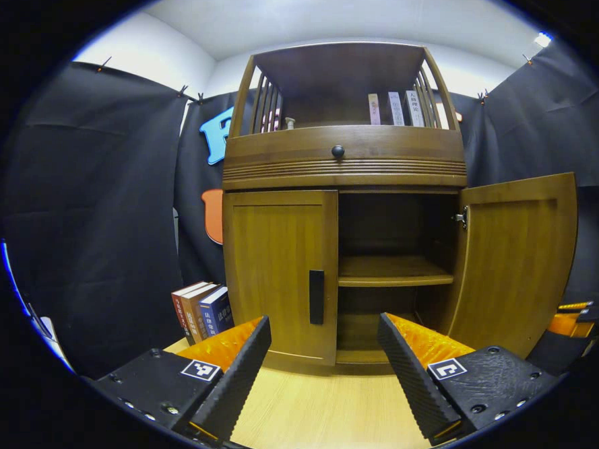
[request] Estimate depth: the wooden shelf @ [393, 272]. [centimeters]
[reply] 45.7 centimeters
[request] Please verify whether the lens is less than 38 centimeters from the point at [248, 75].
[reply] no
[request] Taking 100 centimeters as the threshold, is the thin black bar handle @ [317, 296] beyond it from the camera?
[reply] no
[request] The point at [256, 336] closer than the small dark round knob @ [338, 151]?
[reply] yes
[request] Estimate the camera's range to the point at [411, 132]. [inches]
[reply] 14.7 inches
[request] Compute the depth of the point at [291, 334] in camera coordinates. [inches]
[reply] 18.3 inches
